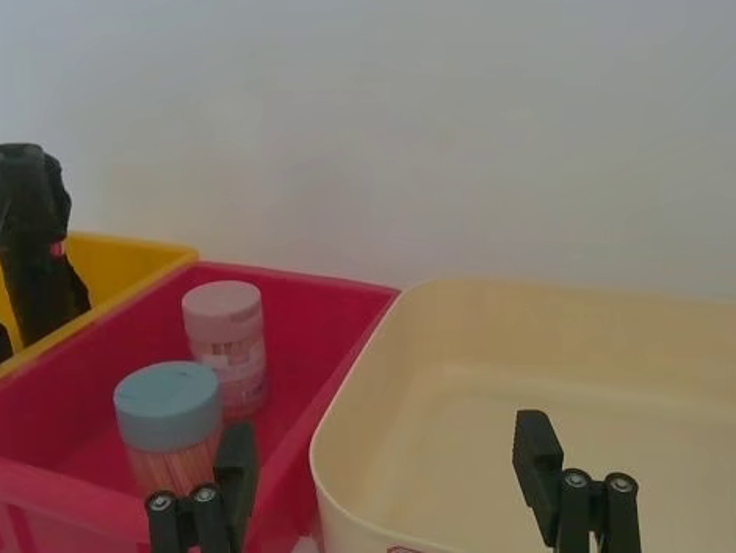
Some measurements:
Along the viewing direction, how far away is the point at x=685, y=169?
About 42.4 cm from the camera.
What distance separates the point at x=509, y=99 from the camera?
I'd estimate 44.6 cm.
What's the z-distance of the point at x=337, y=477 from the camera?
Looks like 29.6 cm.
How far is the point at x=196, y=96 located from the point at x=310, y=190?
~12.7 cm
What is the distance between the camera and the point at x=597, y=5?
The point at x=597, y=5 sits about 40.2 cm away.
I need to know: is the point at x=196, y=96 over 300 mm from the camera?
yes
